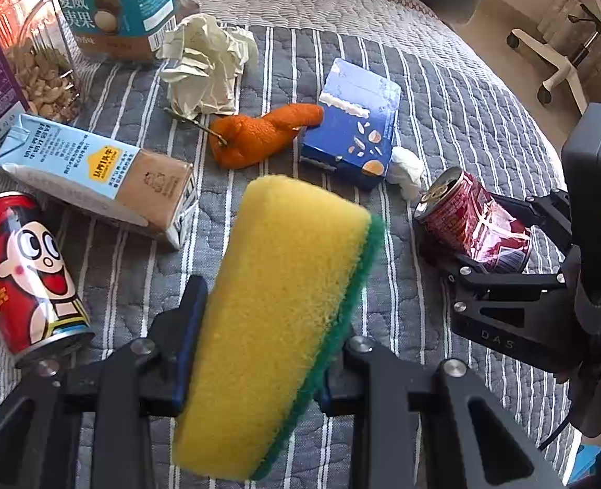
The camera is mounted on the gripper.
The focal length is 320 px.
**camera to point column 34, row 42 distance pls
A: 2.0 inches
B: 0.9 inches
C: 4.3 inches**
C

**Work out how far point column 34, row 42 is from point column 182, row 79.
A: 3.9 inches
B: 7.2 inches
C: 2.1 inches**
A

**What's the range from the camera to point column 324, row 304?
A: 3.1 inches
B: 1.9 inches**
A

**How far do you reckon point column 369, row 333 is from point column 256, row 311?
A: 4.8 inches
B: 8.7 inches**
A

**Need depth of point column 214, row 73 from the camera.
A: 1.6 inches
B: 4.1 inches
C: 2.6 inches
D: 6.6 inches**
D

